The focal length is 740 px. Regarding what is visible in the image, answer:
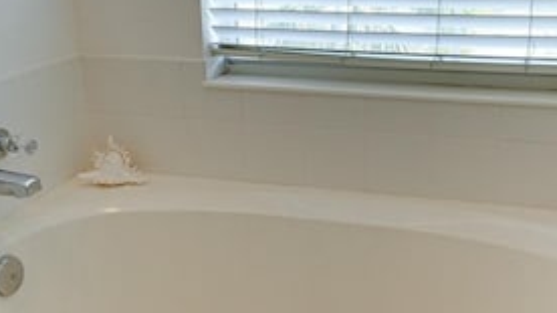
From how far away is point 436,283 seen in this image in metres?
1.74

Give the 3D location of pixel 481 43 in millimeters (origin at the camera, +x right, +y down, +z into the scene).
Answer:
(483, -269, 1721)

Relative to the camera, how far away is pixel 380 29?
1792 mm

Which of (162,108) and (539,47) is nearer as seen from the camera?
(539,47)

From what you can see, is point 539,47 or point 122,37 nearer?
point 539,47

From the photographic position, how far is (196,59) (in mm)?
1933

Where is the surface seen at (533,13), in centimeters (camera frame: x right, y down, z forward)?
(59, -33, 165)

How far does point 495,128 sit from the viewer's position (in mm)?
1714

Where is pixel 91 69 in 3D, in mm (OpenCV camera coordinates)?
(-500, -237, 2032)

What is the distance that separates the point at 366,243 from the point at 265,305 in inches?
12.5

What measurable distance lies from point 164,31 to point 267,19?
10.8 inches

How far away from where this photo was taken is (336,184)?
6.25ft

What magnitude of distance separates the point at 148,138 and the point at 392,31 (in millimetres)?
729

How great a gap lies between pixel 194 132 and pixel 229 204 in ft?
0.77

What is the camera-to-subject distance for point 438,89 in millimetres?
1787

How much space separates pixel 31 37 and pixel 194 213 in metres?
0.58

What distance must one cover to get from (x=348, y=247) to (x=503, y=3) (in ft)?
2.24

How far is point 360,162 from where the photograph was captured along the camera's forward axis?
1859 millimetres

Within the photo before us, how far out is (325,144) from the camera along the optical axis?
1874 millimetres

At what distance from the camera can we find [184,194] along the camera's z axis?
194cm
